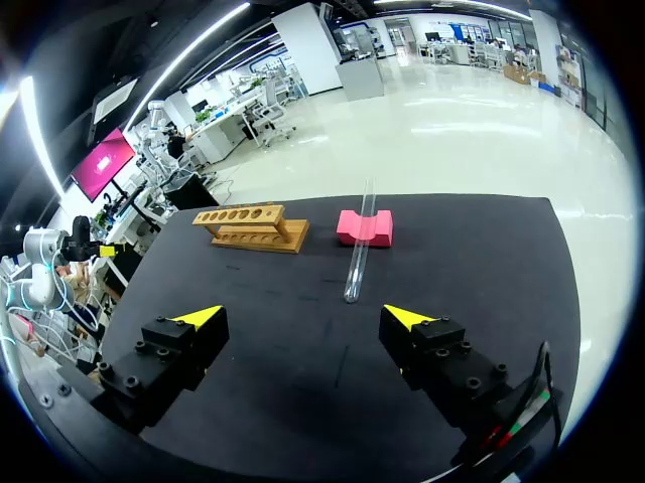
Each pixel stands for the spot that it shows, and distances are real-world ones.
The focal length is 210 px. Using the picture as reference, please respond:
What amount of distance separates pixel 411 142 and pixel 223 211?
2.056 meters

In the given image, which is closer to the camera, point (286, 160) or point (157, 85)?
point (286, 160)

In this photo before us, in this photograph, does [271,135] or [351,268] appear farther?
[271,135]

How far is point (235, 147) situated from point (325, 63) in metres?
2.756

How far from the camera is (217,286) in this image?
39.1 centimetres

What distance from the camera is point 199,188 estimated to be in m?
1.966

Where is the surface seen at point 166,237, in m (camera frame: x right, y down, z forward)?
(-0.511, 0.013, 0.640)

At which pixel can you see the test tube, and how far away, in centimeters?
(360, 243), 31.6 centimeters

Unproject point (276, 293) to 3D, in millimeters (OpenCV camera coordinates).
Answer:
(-53, 95, 331)

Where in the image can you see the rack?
[250, 226]

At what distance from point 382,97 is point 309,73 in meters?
2.027

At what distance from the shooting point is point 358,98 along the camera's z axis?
3.131 meters

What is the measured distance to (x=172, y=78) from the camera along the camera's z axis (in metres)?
3.672

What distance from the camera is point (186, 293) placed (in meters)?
0.412

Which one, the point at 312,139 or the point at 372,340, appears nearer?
the point at 372,340

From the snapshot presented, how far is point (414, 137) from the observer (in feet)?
6.115

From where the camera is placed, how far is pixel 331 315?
0.274 m

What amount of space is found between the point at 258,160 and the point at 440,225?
2823 millimetres

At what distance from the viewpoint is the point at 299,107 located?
4060 mm
